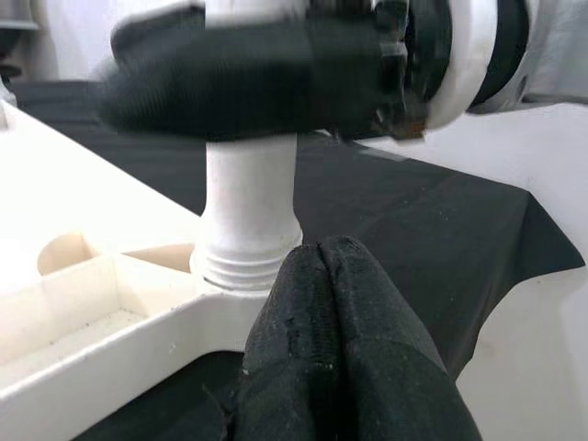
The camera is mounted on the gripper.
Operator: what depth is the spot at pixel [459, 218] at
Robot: Estimated at 40.3 centimeters.
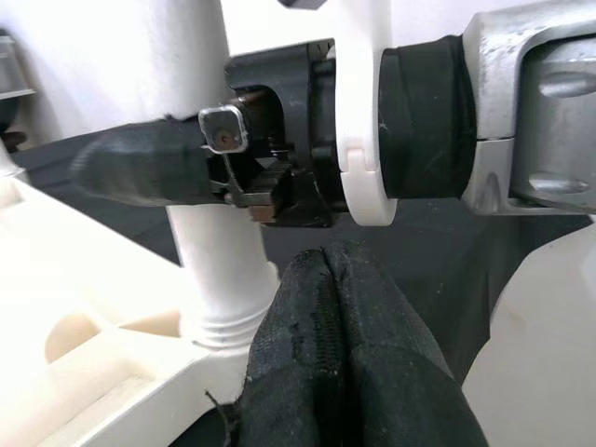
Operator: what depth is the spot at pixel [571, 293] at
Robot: Estimated at 50.9 centimeters.
